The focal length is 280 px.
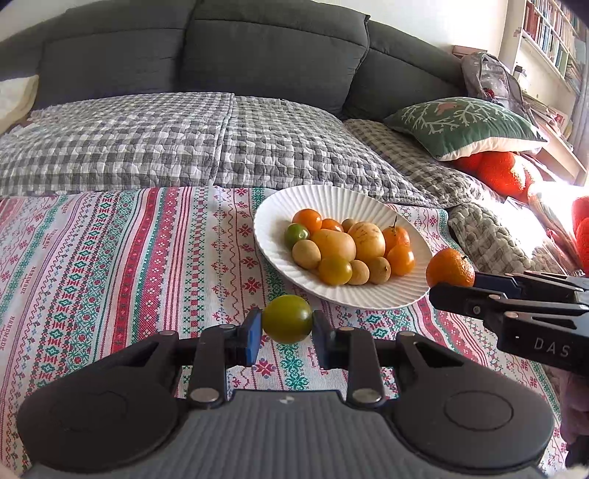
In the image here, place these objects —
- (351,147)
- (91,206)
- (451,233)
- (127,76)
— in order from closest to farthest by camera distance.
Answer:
(91,206) → (451,233) → (351,147) → (127,76)

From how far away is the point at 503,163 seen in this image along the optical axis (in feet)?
1.60

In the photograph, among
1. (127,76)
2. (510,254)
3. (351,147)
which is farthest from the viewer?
(127,76)

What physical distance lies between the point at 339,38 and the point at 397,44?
240mm

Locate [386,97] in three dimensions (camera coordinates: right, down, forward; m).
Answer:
(0.341, -0.524, 0.781)

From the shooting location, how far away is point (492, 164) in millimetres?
505

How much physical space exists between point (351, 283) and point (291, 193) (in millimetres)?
146

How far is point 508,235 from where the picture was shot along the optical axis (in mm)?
349

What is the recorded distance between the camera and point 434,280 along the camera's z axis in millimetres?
162

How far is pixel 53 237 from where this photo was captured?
0.25 meters

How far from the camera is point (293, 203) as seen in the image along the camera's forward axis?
0.34 m

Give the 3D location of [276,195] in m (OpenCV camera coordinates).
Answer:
(-0.012, -0.069, 0.330)

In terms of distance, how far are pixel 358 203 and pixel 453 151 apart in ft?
1.08

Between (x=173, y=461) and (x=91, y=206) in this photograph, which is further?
(x=91, y=206)

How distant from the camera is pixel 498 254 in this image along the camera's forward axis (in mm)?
346

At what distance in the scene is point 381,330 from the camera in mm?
250

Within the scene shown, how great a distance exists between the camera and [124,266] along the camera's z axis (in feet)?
0.80

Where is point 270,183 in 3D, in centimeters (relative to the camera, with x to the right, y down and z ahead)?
(-2.3, -10.2, 39.8)

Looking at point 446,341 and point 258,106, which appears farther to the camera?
point 258,106

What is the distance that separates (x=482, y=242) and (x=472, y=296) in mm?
331

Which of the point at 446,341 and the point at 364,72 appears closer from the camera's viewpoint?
the point at 446,341

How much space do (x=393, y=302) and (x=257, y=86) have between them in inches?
29.91

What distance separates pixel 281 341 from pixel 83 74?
1.01m
